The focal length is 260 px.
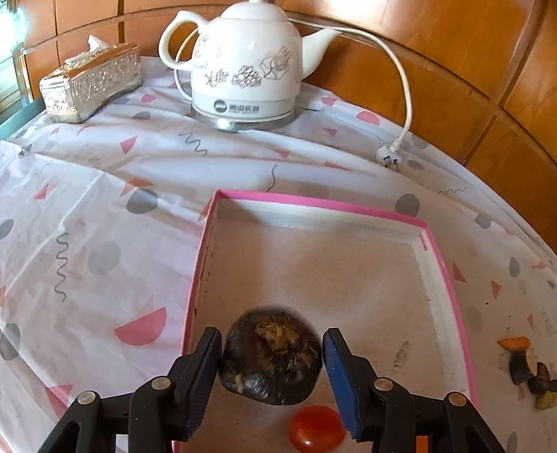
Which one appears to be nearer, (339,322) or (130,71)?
(339,322)

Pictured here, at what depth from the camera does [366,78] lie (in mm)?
354

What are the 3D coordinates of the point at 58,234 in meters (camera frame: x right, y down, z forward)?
(-0.200, -0.002, 0.174)

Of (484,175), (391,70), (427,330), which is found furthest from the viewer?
(484,175)

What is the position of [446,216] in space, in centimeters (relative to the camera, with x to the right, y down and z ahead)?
(19.9, -1.9, 26.2)

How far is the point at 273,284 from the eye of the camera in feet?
0.579

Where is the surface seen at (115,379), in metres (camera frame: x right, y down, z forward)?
(-0.100, 0.089, 0.114)

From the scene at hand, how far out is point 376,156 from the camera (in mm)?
332

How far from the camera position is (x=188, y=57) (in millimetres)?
395

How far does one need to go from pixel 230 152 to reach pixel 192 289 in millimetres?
174

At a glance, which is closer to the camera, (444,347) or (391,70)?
(444,347)

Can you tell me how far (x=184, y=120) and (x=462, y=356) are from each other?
39.4 centimetres

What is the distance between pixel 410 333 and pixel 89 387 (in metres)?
0.230

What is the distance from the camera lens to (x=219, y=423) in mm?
110

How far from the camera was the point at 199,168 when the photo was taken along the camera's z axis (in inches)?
9.65

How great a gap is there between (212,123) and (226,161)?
4.10 inches

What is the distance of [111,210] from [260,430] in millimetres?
211

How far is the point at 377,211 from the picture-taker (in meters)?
0.211

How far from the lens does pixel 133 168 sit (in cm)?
23.8

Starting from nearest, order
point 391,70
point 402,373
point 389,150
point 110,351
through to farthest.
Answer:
point 110,351
point 402,373
point 389,150
point 391,70

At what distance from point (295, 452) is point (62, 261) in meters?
0.222

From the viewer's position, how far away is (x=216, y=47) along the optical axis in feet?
0.811

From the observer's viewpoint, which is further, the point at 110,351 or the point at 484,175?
the point at 484,175
